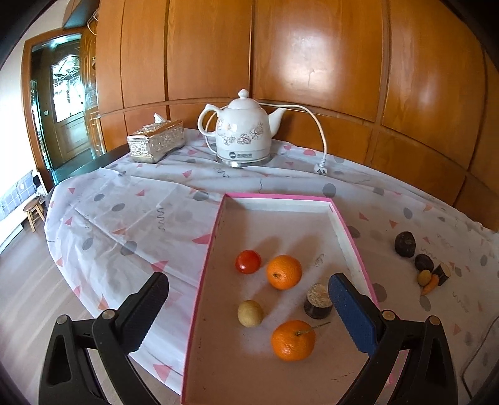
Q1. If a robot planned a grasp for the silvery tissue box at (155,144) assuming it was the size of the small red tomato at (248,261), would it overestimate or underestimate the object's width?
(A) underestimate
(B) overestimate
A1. A

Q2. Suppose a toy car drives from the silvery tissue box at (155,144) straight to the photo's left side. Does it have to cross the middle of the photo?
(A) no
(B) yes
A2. A

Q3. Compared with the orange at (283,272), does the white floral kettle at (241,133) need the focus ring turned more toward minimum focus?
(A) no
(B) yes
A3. A

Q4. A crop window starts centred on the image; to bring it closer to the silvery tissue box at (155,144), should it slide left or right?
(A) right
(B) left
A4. B

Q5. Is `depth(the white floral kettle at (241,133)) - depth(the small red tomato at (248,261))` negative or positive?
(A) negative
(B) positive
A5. B

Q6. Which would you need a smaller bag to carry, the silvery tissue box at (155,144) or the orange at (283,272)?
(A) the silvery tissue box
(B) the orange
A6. B

